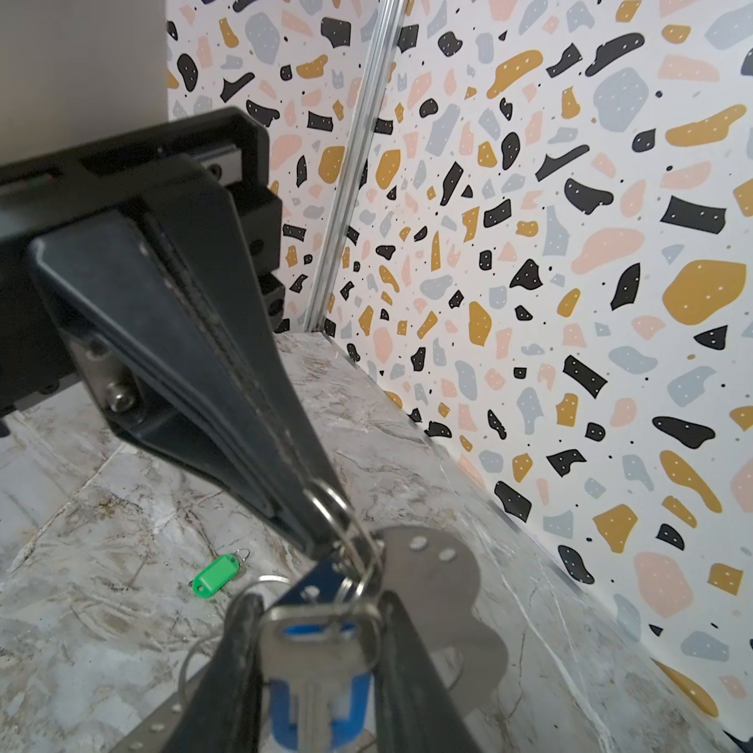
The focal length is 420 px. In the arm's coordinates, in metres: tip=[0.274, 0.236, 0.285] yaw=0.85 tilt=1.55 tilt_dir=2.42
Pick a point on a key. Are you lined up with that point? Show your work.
Key: pixel (318, 641)
Going straight down, the gripper lands at: (313, 613)
Error right in the picture ≈ -0.002 m
Error up in the picture ≈ -0.014 m
Picture right, in the arm's axes = (cos(yaw), sin(yaw)) = (cos(0.85), sin(0.85)) = (0.660, 0.751)
Picture up, in the arm's axes = (-sin(yaw), cos(yaw)) = (-0.751, 0.660)
Move = error right × picture right + error up × picture up = -0.002 × (0.660, 0.751) + (-0.014) × (-0.751, 0.660) = (0.009, -0.011) m
Target = tip + move = (0.274, 0.236) + (0.009, -0.011) = (0.283, 0.225) m
Length of the move = √(0.009² + (-0.011)²) = 0.014 m
Lined up (within 0.02 m)? 0.014 < 0.02, so yes
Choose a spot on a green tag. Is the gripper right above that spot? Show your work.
Green tag: pixel (222, 571)
Going straight down, the gripper lands at: (313, 613)
Error right in the picture ≈ -0.015 m
Error up in the picture ≈ 0.211 m
Picture right, in the arm's axes = (cos(yaw), sin(yaw)) = (cos(0.85), sin(0.85)) = (0.660, 0.751)
Picture up, in the arm's axes = (-sin(yaw), cos(yaw)) = (-0.751, 0.660)
Move = error right × picture right + error up × picture up = -0.015 × (0.660, 0.751) + 0.211 × (-0.751, 0.660) = (-0.168, 0.128) m
Target = tip + move = (0.274, 0.236) + (-0.168, 0.128) = (0.106, 0.364) m
Length of the move = √((-0.168)² + 0.128²) = 0.211 m
Lined up (within 0.02 m)? 0.211 ≥ 0.02, so no
